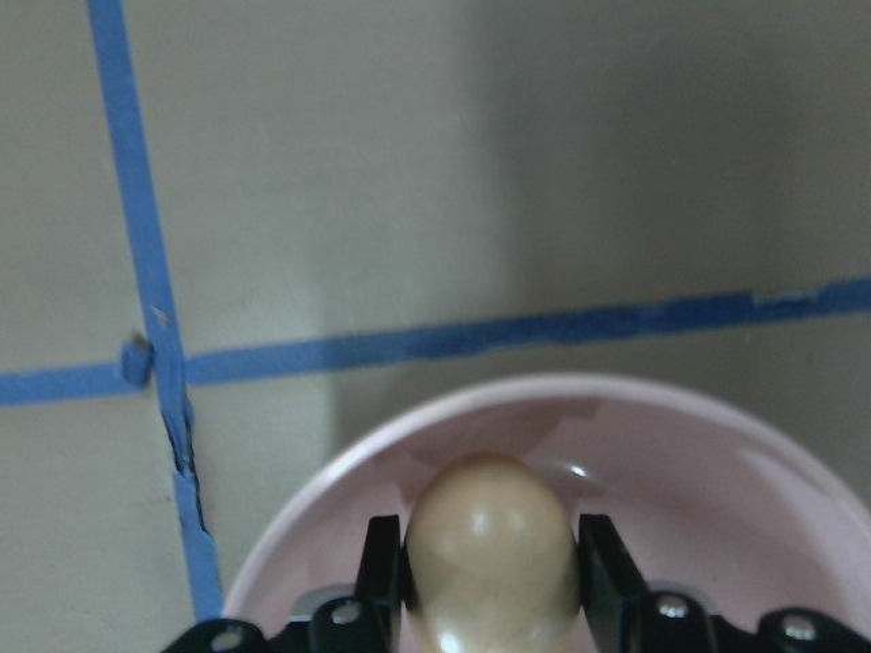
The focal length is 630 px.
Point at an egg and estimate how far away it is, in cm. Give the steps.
Position in the image: (491, 550)
Endpoints: (407, 553), (576, 553)
Span in pixels = 576 - 407 = 169 px
Actual span ≈ 3.9 cm
Depth = focal length × actual span / span in pixels = 630 × 3.9 / 169 = 14.5 cm
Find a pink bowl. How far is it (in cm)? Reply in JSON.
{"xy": [721, 506], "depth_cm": 15.6}
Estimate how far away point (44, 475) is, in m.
0.192
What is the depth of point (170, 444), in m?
0.190
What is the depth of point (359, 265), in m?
0.184
